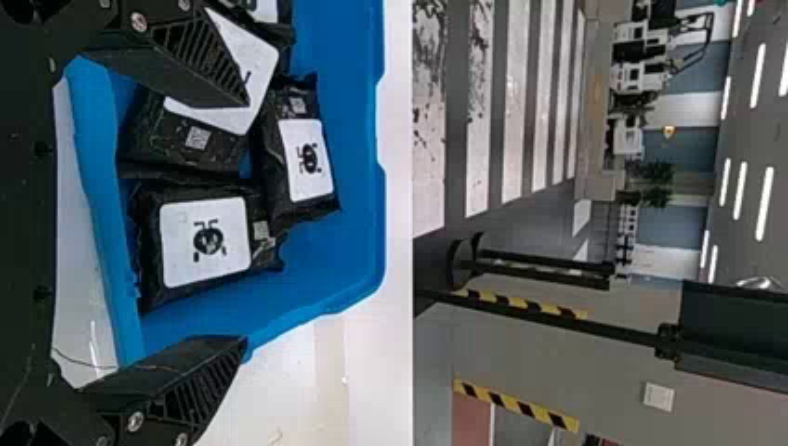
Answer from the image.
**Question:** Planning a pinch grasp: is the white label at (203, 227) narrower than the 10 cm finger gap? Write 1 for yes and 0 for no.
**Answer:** 1

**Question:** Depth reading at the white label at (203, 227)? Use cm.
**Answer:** 28.0

